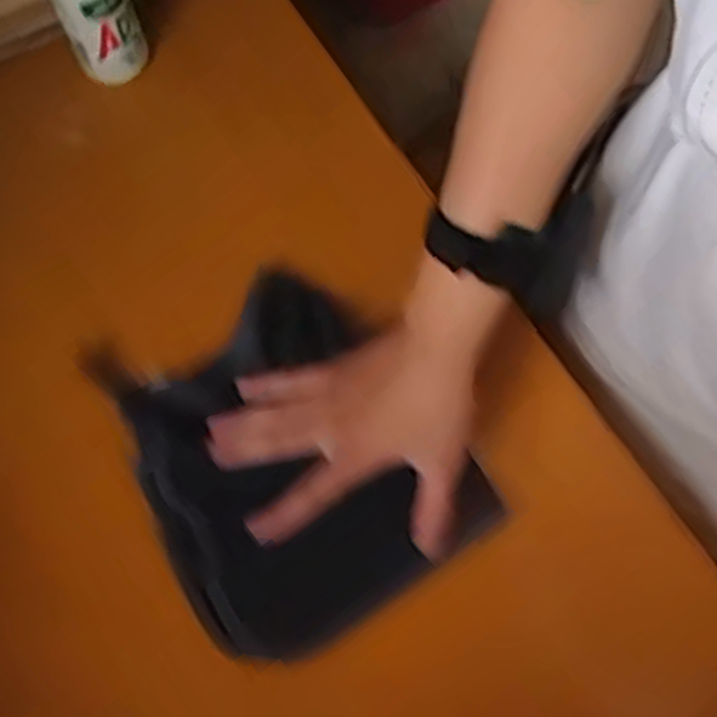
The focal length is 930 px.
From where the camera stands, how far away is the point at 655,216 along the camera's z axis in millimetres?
478

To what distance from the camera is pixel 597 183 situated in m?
0.543

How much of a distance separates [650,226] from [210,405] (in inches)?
11.18

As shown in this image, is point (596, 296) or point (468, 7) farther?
point (468, 7)

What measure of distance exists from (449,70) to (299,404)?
2.011 ft

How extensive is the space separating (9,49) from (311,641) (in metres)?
0.468

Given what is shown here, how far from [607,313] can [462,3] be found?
59.4 cm

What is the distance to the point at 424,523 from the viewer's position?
53.4cm

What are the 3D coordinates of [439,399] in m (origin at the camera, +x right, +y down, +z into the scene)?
(0.046, 0.024, 0.530)

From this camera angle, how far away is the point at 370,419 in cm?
54.6

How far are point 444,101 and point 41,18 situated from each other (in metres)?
0.504

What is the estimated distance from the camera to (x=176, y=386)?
585mm

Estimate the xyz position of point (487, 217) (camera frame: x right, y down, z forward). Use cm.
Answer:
(6.7, -7.3, 48.6)

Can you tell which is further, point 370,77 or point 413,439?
point 370,77

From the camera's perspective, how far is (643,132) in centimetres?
49.6

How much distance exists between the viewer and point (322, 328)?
0.602 meters

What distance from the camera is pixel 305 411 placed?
0.566 m

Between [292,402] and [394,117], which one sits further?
[394,117]

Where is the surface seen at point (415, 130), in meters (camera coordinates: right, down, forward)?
(0.065, -0.258, 1.062)

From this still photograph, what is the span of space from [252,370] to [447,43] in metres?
0.595

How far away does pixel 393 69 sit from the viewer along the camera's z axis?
1032mm
